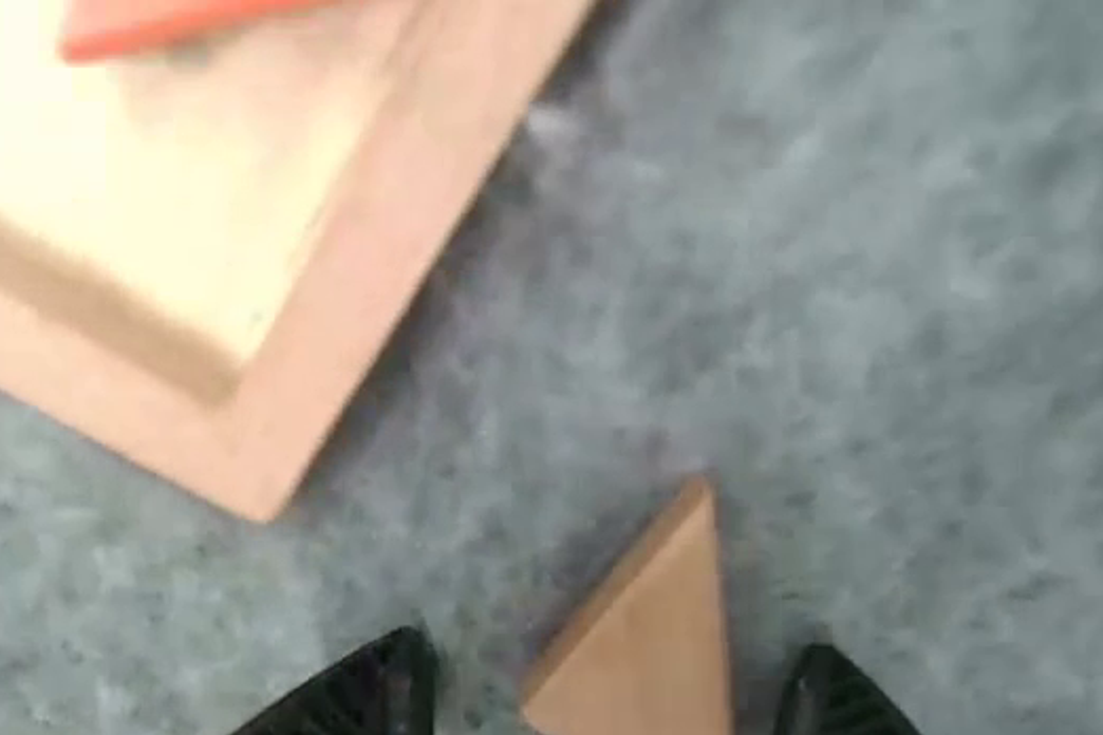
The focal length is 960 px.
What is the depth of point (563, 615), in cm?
12.4
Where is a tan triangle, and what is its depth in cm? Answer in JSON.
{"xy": [630, 687], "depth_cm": 11.7}
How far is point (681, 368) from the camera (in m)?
0.11
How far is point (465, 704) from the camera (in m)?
0.13
